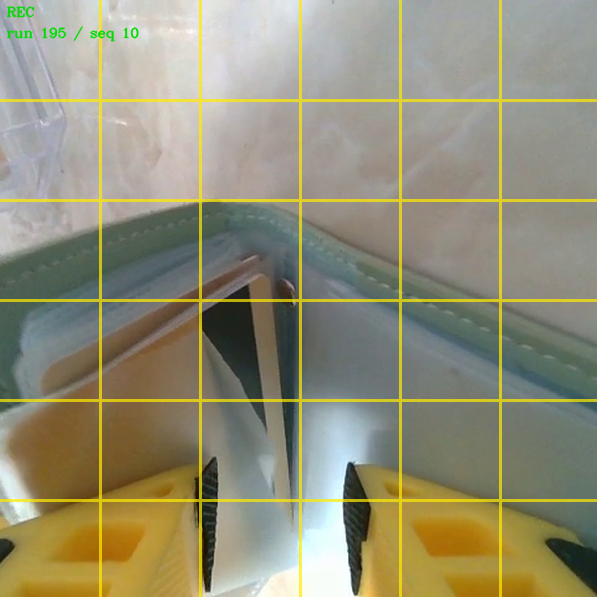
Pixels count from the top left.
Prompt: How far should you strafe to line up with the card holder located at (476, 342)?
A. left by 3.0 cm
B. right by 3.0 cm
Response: B. right by 3.0 cm

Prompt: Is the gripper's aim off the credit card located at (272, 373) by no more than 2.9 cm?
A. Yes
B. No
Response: A. Yes

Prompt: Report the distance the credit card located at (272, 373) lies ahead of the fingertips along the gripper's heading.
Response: 1.7 cm

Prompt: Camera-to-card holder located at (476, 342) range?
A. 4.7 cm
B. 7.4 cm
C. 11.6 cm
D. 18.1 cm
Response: B. 7.4 cm

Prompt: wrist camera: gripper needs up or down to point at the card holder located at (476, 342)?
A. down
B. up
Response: B. up

